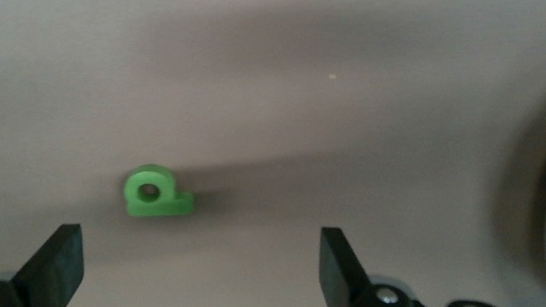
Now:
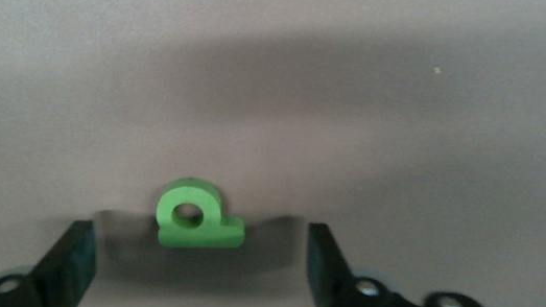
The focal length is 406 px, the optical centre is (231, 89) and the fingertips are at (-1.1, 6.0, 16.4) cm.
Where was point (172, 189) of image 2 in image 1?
[136, 173]
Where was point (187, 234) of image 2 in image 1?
[149, 206]
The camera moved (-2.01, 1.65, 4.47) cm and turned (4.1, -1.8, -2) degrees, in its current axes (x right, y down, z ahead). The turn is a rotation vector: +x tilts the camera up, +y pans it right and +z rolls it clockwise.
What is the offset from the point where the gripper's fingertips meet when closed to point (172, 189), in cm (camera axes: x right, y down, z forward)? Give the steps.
In image 1: (136, 173)
Lens distortion: small
With the camera's turn undone = (136, 173) rotated by (-4.1, 1.8, 2) degrees = (144, 200)
Parallax in x = 144 - 172 = -28 px
Pixels from centre = 144 - 231 = -87 px
Depth = (focal length * move right - pixels from centre * move ahead) / parallax = (406 * (-2.01) - (-87) * 4.47) / (-28) = (-816.06 - (-388.89)) / (-28) = -427.17 / (-28) = 15.3 cm
Right of the camera = (x - centre x) * depth / focal length = (172 - 231) * 15.3 / 406 = -2.2 cm
Down from the camera = (y - centre y) * depth / focal length = (189 - 89) * 15.3 / 406 = 3.8 cm
From the fingertips = (right, down, depth) - fingertips = (-2.2, 3.8, 15.3) - (-1.1, 6.0, 16.4) = (-1.1, -2.2, -1.1) cm
Between the fingers? no
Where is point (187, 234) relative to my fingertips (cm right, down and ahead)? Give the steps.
In image 1: (149, 206)
Lens distortion: small
With the camera's turn undone = (149, 206) rotated by (-4.1, 1.8, 2) degrees = (156, 235)
Parallax in x = 156 - 187 = -31 px
Pixels from centre = 156 - 231 = -75 px
Depth = (focal length * move right - pixels from centre * move ahead) / parallax = (406 * (-2.01) - (-75) * 4.47) / (-31) = (-816.06 - (-335.25)) / (-31) = -480.81 / (-31) = 15.5 cm
Right of the camera = (x - centre x) * depth / focal length = (187 - 231) * 15.5 / 406 = -1.7 cm
Down from the camera = (y - centre y) * depth / focal length = (234 - 89) * 15.5 / 406 = 5.5 cm
From the fingertips = (right, down, depth) - fingertips = (-1.7, 5.5, 15.5) - (-1.1, 6.0, 16.4) = (-0.6, -0.5, -0.9) cm
Between the fingers? yes
